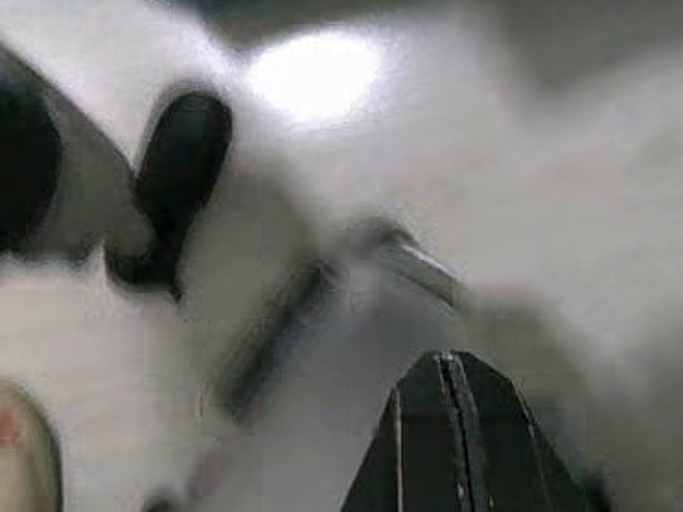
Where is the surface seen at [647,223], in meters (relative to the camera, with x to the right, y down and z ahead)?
(0.269, -0.028, 0.645)

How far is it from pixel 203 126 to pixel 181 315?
0.181 m

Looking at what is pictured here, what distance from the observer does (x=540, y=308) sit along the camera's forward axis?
2.176 feet

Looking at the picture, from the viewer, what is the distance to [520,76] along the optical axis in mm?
637

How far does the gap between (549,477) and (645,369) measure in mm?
645

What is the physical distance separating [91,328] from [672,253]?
1.753 ft

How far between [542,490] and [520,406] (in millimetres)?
14

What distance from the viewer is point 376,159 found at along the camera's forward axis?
0.659 meters

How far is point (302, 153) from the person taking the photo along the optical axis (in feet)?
2.182

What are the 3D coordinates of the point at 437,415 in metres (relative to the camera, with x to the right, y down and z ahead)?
(0.011, 0.018, 0.086)

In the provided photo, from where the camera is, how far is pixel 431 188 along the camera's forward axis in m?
0.657

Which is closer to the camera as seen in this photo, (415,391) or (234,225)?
(415,391)

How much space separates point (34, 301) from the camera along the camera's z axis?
2.324ft

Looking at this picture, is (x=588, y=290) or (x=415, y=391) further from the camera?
(x=588, y=290)

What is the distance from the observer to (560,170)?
0.644m

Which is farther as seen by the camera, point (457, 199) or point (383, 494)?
point (457, 199)

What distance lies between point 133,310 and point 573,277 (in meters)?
0.403

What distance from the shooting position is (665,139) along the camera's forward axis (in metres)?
0.634

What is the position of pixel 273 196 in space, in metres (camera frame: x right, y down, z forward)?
(-0.060, -0.053, 0.675)

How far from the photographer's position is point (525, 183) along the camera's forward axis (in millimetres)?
648
